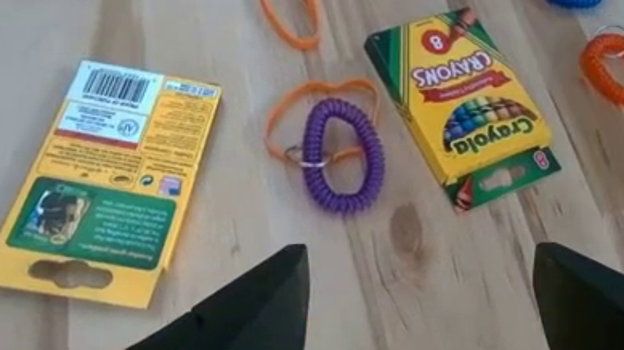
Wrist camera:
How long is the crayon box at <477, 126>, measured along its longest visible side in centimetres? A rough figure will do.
11
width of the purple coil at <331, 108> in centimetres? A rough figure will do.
4
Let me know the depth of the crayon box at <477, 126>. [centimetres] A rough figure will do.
28
